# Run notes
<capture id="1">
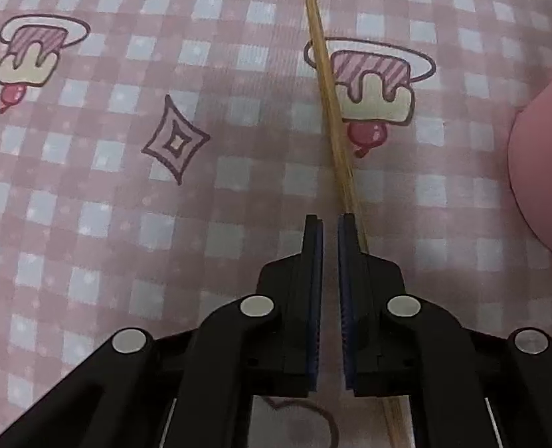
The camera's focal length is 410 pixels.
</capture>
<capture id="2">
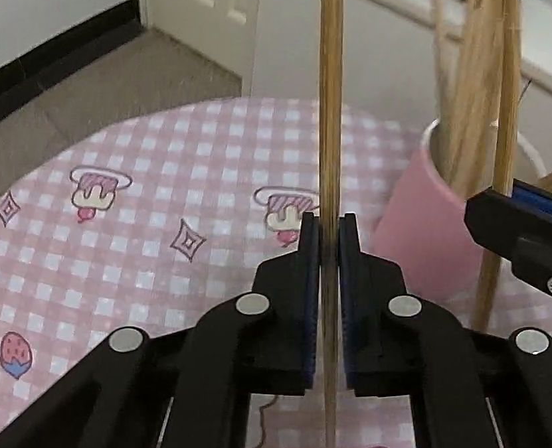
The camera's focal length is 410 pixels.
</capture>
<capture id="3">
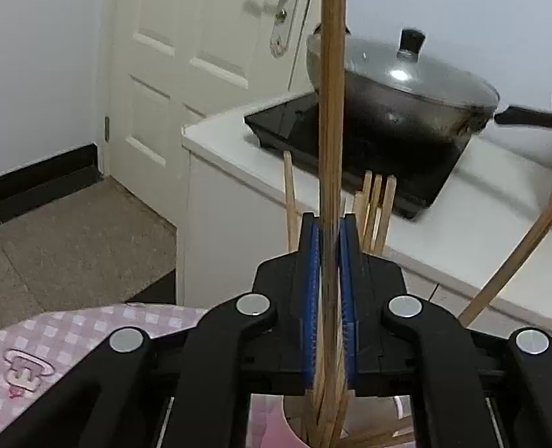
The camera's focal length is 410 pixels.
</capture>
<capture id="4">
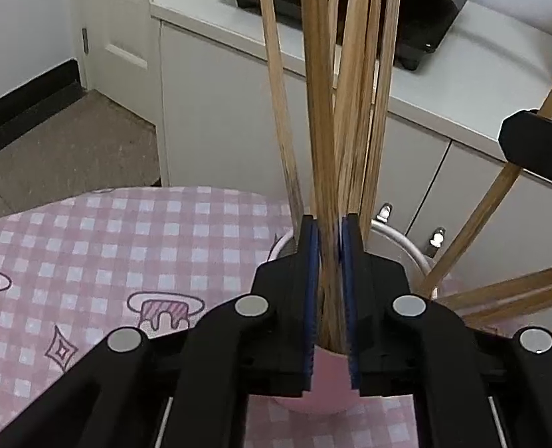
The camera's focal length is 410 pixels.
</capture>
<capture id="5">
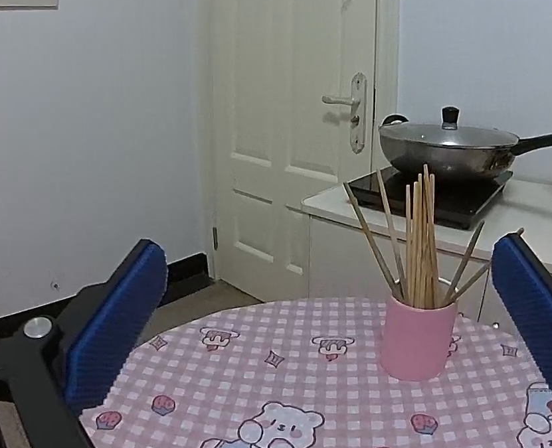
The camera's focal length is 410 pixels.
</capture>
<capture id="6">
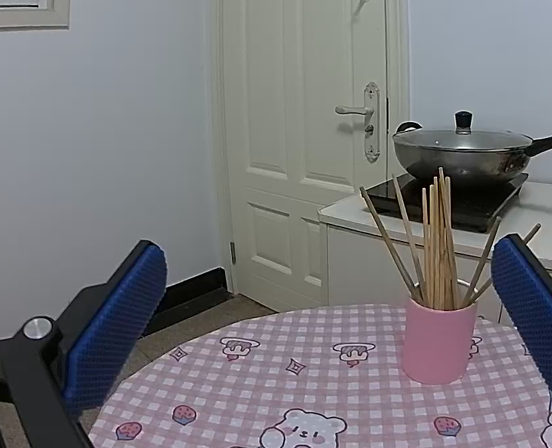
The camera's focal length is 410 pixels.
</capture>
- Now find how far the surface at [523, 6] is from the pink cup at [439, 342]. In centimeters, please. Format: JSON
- {"value_cm": 90.7}
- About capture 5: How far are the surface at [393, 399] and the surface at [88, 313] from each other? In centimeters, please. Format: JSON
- {"value_cm": 41.6}
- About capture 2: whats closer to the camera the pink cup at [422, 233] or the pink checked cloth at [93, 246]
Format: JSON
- {"value": "pink cup"}
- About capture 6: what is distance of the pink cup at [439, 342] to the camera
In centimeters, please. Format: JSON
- {"value_cm": 41.5}
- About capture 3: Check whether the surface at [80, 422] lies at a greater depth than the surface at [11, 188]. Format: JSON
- {"value": false}
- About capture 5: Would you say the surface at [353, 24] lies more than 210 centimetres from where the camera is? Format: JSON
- {"value": false}
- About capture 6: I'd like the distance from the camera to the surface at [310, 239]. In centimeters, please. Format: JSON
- {"value_cm": 161.6}
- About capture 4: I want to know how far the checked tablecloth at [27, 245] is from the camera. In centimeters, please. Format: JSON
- {"value_cm": 29.0}
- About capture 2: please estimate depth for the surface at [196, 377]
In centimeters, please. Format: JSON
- {"value_cm": 6.8}
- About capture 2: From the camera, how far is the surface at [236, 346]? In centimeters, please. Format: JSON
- {"value_cm": 7.6}
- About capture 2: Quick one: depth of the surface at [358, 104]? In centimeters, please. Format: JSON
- {"value_cm": 53.5}
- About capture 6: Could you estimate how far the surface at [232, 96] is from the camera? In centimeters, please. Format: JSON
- {"value_cm": 172.7}
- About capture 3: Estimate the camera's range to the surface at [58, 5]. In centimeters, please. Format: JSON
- {"value_cm": 120.1}
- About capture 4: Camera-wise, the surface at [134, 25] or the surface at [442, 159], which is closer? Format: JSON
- {"value": "surface at [442, 159]"}
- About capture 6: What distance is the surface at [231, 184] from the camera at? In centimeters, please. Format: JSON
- {"value_cm": 188.2}
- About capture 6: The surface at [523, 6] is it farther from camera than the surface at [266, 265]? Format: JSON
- {"value": false}
